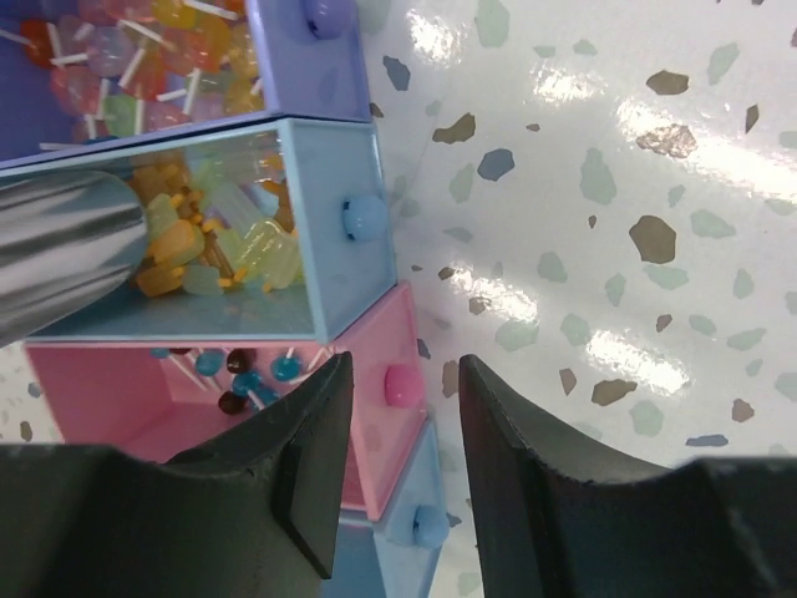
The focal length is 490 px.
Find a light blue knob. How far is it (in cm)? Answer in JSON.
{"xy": [366, 211], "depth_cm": 18.7}
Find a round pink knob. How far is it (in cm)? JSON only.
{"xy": [402, 379], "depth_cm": 20.8}
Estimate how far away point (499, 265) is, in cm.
22.0
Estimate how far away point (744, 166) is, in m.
0.180
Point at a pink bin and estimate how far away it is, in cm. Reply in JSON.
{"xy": [115, 395], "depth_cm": 26.1}
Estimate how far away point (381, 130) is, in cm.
21.6
